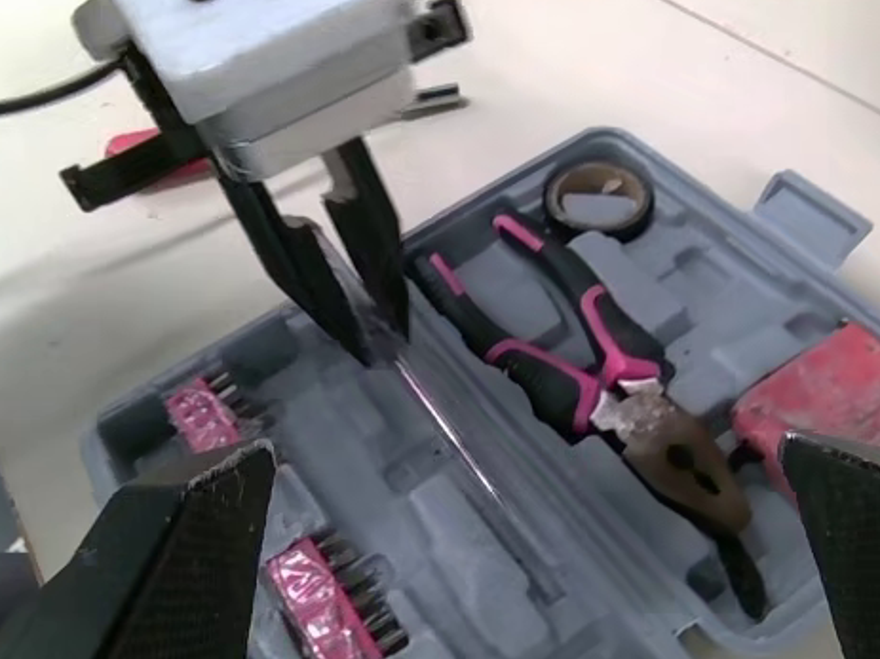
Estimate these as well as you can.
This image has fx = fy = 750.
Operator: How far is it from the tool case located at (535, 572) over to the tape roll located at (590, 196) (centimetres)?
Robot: roughly 16.7 cm
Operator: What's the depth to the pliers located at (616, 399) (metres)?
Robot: roughly 0.252 m
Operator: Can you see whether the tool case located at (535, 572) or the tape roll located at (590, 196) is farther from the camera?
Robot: the tape roll
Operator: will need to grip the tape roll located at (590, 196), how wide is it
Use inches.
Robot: roughly 1.7 in
